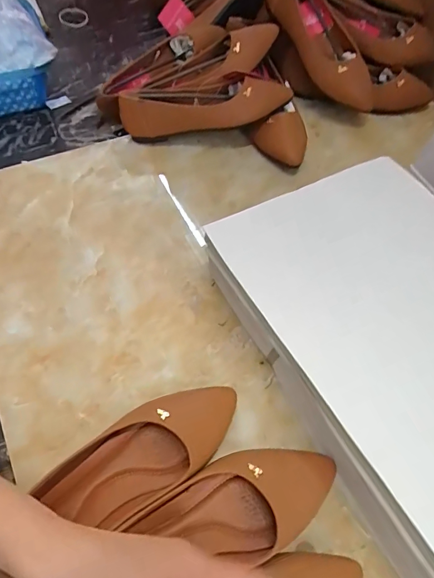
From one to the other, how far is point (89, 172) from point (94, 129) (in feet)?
0.412

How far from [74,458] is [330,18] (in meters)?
0.730

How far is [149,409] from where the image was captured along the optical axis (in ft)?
1.232

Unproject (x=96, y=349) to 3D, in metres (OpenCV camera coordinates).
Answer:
(-0.137, 0.070, 0.437)

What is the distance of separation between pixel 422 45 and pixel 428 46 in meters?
0.012

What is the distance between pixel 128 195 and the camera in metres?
0.573

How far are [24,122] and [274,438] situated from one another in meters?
0.600

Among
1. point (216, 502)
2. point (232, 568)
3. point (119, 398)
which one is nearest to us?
point (232, 568)

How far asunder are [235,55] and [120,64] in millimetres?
237

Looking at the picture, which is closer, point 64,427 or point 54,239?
point 64,427

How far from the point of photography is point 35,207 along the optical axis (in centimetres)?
53.4

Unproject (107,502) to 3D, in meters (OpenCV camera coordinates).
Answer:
(-0.100, 0.194, 0.340)

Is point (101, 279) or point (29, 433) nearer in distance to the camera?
point (29, 433)

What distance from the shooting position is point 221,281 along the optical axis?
0.503 metres

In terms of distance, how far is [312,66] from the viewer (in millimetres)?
646

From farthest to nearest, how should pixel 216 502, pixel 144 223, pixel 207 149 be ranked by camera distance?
pixel 207 149
pixel 144 223
pixel 216 502

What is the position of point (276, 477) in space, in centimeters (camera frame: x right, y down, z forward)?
(5.3, 17.1, 35.3)

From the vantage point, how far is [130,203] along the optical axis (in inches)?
22.33

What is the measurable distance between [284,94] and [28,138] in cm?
39.1

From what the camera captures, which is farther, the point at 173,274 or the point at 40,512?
the point at 173,274

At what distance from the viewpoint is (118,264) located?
1.665 ft

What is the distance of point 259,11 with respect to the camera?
76.6 centimetres

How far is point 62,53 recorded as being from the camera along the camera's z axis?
774 mm
